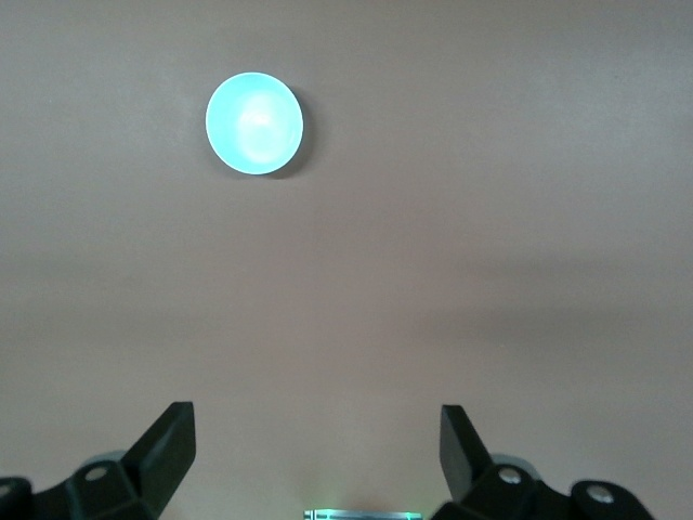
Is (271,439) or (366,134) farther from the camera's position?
(271,439)

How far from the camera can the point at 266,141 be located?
0.55 meters

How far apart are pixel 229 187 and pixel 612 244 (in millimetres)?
536

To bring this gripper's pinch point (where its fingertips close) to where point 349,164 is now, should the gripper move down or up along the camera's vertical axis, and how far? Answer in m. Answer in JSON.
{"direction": "up", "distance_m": 0.191}

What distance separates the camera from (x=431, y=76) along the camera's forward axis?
534 millimetres

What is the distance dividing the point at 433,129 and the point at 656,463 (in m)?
0.62

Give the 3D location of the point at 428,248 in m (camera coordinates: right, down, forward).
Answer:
(0.110, -0.018, 0.585)

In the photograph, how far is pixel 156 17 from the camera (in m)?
0.53

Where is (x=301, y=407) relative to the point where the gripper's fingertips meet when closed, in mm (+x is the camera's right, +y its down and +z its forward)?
(-63, 167, 484)

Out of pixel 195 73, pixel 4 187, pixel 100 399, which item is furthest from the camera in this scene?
pixel 100 399

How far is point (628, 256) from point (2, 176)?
880mm

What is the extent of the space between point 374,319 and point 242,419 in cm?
26.6

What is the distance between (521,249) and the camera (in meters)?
0.58

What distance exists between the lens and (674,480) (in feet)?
2.16

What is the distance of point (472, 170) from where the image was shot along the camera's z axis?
1.836ft

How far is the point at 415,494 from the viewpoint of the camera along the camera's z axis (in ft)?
2.23

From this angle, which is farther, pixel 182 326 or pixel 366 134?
pixel 182 326

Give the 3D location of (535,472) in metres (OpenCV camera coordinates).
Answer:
(0.297, 0.337, 0.662)

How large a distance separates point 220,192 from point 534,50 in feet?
1.47

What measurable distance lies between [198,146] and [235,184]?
6.9 cm

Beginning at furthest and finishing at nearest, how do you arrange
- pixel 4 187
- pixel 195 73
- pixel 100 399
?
pixel 100 399 > pixel 4 187 > pixel 195 73

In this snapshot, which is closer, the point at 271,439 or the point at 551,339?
the point at 551,339

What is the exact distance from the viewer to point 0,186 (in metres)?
0.58

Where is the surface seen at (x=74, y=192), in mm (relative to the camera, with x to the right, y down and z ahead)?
(-385, -97, 581)

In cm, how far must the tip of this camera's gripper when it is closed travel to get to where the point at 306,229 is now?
43.6

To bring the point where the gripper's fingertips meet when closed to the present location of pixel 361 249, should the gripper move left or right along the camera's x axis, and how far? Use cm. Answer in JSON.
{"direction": "right", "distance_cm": 2.7}

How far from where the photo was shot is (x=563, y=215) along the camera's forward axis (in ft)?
1.87
